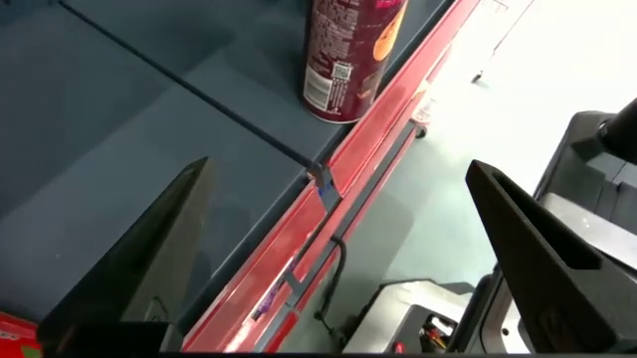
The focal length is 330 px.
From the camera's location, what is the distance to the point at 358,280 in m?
1.144

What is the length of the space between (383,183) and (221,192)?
1079mm

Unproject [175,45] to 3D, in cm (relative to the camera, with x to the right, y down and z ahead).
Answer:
(-12.7, -12.7, 29.4)

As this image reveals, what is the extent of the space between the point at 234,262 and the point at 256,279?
0.023 metres

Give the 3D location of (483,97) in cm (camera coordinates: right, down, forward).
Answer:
(84.7, -45.2, 167.2)

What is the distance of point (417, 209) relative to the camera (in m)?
1.324

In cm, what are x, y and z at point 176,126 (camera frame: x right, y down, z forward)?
(-10.9, -4.6, 25.5)

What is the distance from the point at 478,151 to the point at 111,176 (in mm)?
1557

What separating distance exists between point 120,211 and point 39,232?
1.88 inches

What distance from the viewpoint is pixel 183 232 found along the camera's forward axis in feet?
0.305

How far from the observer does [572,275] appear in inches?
3.13

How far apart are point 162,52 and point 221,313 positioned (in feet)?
0.748

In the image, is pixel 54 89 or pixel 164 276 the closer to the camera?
pixel 164 276

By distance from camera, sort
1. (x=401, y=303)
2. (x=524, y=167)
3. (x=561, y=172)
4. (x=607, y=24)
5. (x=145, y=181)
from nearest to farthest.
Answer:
(x=145, y=181) < (x=561, y=172) < (x=401, y=303) < (x=524, y=167) < (x=607, y=24)

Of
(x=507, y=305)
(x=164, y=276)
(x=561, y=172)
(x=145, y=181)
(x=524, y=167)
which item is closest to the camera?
(x=164, y=276)

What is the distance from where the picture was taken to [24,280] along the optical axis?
194 mm

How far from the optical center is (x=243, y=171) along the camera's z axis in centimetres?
24.3

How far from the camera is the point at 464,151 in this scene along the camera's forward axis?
4.910 feet

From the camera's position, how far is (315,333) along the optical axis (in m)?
1.024

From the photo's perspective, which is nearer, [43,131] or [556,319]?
[556,319]

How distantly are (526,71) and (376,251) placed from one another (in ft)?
4.558

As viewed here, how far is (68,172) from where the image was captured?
0.228 m

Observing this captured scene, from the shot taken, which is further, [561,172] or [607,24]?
[607,24]
